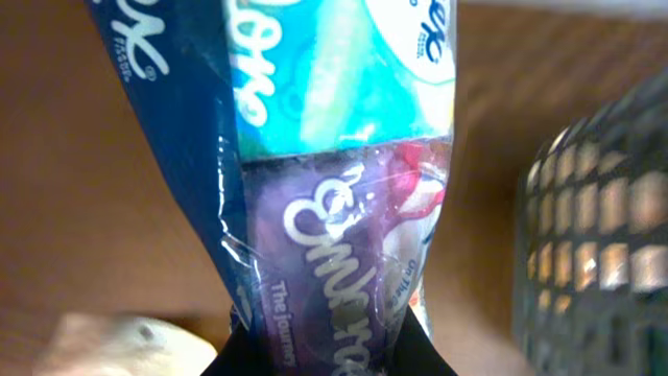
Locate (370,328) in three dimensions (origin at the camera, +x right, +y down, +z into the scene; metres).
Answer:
(0.006, 0.025, 0.061)

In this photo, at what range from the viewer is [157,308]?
315 mm

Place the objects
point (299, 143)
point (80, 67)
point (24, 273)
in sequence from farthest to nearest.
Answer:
point (80, 67), point (24, 273), point (299, 143)

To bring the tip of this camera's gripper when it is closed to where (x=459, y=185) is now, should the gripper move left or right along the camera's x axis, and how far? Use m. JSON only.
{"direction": "right", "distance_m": 0.124}

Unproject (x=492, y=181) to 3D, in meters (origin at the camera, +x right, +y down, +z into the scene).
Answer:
(0.157, -0.008, 0.338)

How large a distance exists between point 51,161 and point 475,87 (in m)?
0.437

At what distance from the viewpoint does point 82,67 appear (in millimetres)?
350

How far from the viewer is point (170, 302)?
12.45 inches

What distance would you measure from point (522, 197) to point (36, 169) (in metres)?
0.474

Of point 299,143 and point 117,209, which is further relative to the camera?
point 117,209

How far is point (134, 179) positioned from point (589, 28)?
0.504 m

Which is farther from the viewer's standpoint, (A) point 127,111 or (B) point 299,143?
(A) point 127,111

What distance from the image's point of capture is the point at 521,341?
0.306 m

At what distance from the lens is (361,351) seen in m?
0.060

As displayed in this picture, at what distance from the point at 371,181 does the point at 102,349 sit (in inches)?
13.59

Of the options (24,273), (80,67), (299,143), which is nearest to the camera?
(299,143)

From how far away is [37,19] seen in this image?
35.7cm

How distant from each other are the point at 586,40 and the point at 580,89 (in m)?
0.058

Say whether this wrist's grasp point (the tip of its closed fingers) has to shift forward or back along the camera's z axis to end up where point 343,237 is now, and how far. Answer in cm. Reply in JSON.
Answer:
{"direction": "back", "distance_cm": 3.7}

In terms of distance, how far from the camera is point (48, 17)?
357 mm

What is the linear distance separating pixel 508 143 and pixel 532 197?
0.247 feet

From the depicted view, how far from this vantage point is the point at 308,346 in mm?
61

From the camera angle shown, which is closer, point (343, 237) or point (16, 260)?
point (343, 237)

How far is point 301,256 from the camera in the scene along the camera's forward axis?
5.7 cm

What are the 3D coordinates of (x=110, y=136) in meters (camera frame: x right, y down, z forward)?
(-0.227, -0.054, 0.339)

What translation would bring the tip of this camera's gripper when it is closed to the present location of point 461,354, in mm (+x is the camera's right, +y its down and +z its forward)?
(118, 120, 218)

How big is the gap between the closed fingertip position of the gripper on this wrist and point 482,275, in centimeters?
27.4
